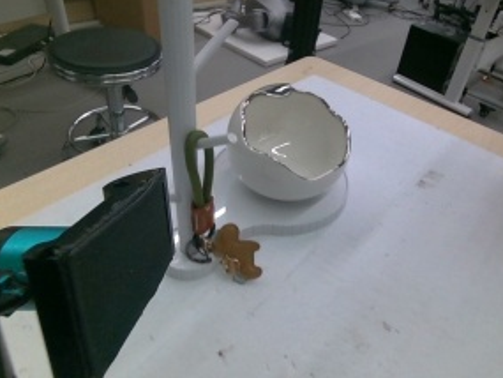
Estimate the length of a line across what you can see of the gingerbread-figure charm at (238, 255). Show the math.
Physical size ~ 5.4 cm
Edges: (215, 236), (260, 273)
Apparent size = sqrt((260 - 215)**2 + (273 - 236)**2) = 58 px
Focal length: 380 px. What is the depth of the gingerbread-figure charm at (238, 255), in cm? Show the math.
Distance = focal length * physical size / apparent size = 380 * 5.4 / 58 = 35.4 cm
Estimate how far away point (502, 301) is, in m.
0.380
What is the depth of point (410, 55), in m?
2.246
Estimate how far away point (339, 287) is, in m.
0.367
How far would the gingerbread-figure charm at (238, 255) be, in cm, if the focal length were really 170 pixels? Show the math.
Distance = focal length * physical size / apparent size = 170 * 5.4 / 58 = 15.8 cm
